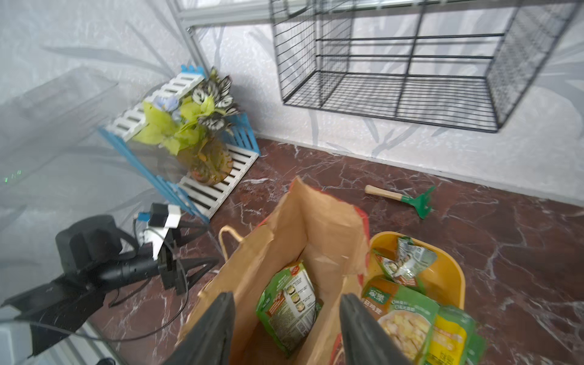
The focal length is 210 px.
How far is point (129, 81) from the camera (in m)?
0.563
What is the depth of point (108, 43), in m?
0.506
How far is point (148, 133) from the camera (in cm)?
47.4
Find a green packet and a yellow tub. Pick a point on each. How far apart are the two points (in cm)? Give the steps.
Green packet: at (289, 307), depth ~ 37.6 cm
Yellow tub: at (443, 276), depth ~ 40.7 cm
Difference across the image ~ 31.0 cm
Depth difference = 40.7 - 37.6 = 3.1 cm
Distance = sqrt(difference across the image**2 + depth difference**2) = sqrt(31.0**2 + 3.1**2) = 31.2 cm
